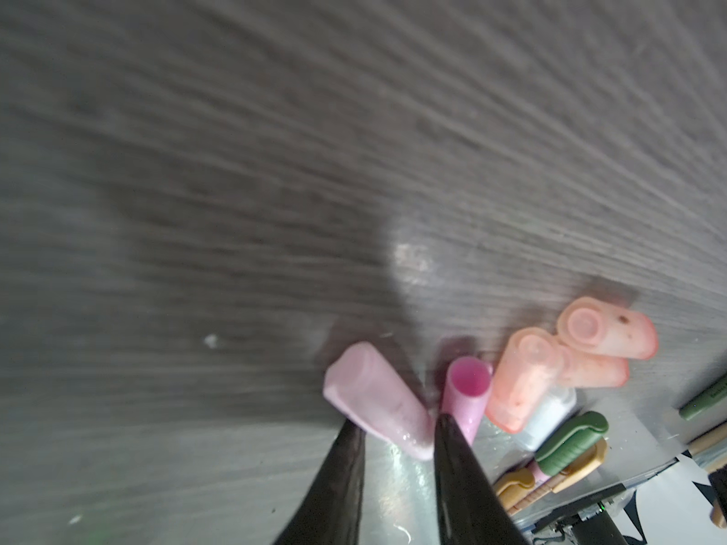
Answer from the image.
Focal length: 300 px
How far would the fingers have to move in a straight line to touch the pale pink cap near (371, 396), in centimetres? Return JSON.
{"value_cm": 2.6}
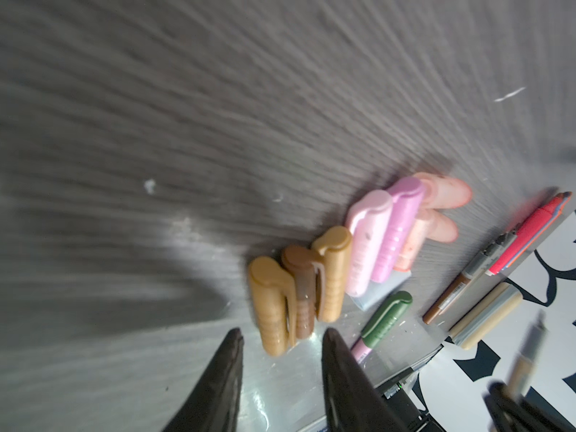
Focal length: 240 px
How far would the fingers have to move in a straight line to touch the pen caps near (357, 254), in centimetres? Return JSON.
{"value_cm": 4.8}
